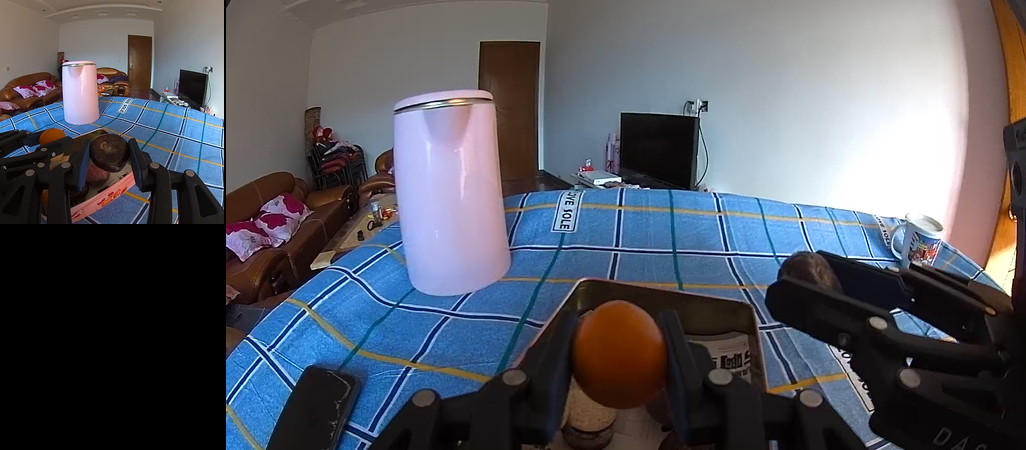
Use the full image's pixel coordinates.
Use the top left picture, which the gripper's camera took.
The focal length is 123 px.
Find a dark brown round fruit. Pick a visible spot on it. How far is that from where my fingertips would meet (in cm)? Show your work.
Where the fingertips would meet: pixel (110, 143), depth ≈ 12.9 cm
Dark brown round fruit: pixel (110, 155), depth ≈ 10.3 cm
Forward = object depth − fingertip depth = 10.3 − 12.9 = -2.6 cm
Right of the fingertips ≈ 0.0 cm
Down from the fingertips ≈ 0.4 cm
Distance = √(forward² + right² + down²) = √((-2.6)² + 0.0² + 0.4²) = 2.6 cm
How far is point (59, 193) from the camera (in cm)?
5.0
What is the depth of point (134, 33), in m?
3.645
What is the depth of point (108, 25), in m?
3.579
